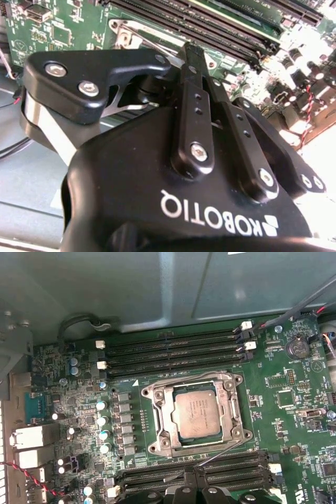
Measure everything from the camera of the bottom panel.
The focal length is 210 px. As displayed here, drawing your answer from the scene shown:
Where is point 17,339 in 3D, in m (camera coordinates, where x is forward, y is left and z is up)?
(0.159, 0.116, 0.031)

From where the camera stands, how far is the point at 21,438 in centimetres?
17.5

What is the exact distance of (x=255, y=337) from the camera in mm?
215

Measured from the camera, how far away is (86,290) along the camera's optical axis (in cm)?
14.3

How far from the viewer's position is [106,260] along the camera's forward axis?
117 mm

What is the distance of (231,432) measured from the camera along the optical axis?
0.20 m

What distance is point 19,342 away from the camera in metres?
0.16

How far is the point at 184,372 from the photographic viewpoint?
211 mm

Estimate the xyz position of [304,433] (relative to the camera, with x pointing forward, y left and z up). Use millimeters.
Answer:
(206, -136, -53)

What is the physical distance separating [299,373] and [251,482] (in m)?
0.12

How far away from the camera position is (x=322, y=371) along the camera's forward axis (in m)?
0.21

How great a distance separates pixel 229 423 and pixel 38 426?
6.83 inches

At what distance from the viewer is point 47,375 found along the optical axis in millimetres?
211

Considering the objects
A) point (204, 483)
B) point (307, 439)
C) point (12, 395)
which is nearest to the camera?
point (204, 483)

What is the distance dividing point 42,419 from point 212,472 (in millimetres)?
174

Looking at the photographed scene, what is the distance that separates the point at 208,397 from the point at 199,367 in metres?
0.03

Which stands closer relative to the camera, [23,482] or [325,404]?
[23,482]

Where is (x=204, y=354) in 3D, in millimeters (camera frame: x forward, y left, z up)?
(211, -37, 26)

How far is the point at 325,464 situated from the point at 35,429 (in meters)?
0.27

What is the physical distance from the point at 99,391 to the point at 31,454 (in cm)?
7.7

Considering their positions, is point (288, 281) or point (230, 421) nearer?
point (288, 281)

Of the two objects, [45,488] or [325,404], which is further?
[325,404]

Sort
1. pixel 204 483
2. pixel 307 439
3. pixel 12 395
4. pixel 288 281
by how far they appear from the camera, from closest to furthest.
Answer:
pixel 204 483, pixel 288 281, pixel 12 395, pixel 307 439
